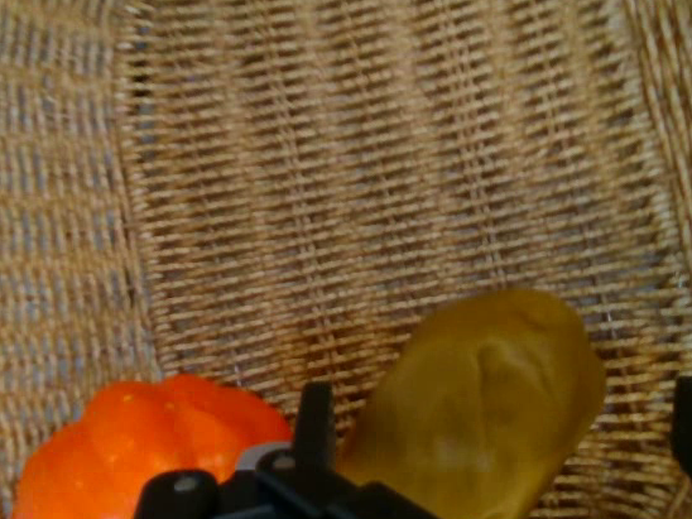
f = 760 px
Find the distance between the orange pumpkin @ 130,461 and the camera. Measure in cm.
I'd say 19.3 centimeters.

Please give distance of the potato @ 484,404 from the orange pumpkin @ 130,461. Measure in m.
0.089 meters or so.

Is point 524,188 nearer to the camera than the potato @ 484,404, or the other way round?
The closer one is the potato @ 484,404.

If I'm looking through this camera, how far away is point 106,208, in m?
Looks like 0.270 meters.

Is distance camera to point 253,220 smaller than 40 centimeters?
Yes.

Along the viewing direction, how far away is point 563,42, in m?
0.240 meters or so.

